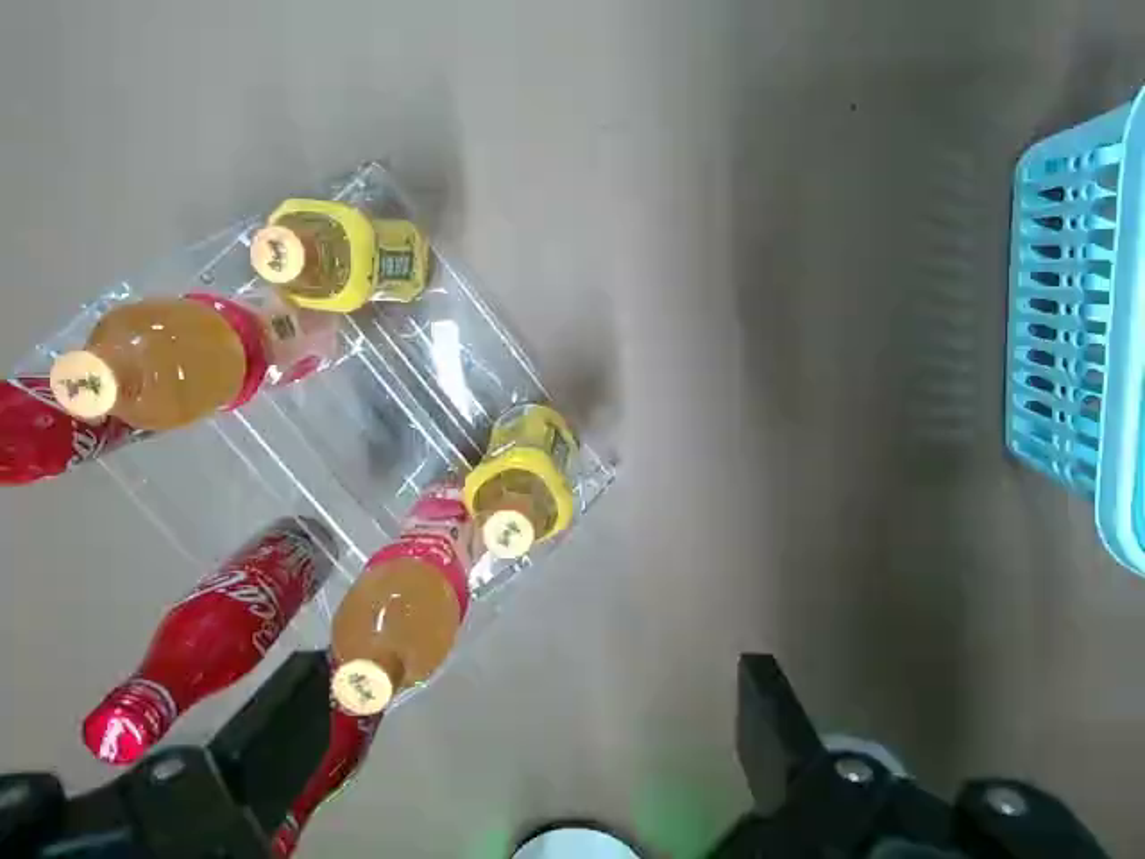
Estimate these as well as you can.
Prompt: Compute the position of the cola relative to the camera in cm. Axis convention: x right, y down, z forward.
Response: (-17.4, 9.3, 33.4)

